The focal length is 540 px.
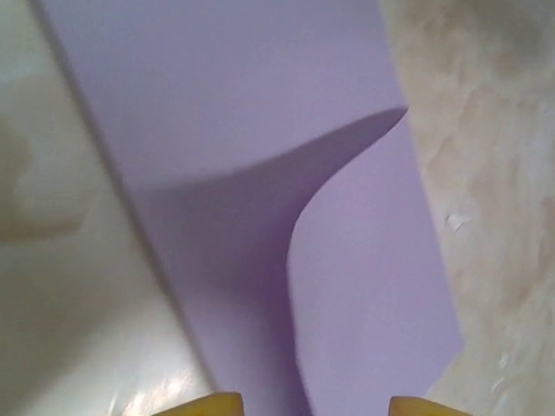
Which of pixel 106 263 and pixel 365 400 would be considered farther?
pixel 365 400

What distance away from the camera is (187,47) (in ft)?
0.40

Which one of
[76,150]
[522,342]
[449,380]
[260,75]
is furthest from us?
[522,342]

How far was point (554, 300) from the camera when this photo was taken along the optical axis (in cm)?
25.4

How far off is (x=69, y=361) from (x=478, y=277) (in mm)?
155

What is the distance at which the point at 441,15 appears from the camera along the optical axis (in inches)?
7.34

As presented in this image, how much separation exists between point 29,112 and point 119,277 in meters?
0.04

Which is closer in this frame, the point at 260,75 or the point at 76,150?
the point at 76,150

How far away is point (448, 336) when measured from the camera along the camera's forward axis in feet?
0.64

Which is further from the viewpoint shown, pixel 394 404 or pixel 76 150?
pixel 76 150

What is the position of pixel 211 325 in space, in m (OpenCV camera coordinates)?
(-0.015, 0.028, 0.128)

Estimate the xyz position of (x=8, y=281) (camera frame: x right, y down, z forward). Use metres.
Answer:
(-0.048, 0.013, 0.100)

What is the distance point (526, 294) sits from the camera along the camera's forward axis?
0.767 ft

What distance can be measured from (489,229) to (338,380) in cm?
9.6

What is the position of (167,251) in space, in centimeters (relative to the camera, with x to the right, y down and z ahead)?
(-2.4, 1.0, 12.1)

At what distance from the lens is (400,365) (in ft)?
0.57

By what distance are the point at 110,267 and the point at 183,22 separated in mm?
56

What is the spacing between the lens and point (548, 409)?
254 millimetres

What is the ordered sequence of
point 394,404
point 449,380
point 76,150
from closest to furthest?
point 394,404
point 76,150
point 449,380

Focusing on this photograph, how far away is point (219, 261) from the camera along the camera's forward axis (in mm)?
130

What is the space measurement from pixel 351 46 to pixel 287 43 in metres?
0.03

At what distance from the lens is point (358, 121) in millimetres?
160

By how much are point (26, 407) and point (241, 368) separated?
4.9 cm
